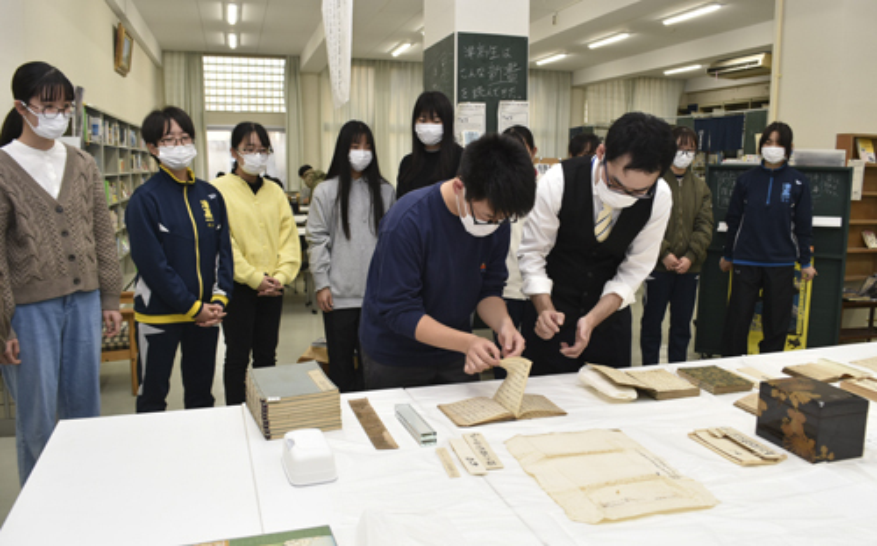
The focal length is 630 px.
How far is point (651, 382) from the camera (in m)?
1.758
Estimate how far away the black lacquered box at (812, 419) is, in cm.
139.2
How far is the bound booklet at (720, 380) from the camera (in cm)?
182.8
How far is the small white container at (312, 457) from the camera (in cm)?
123.8
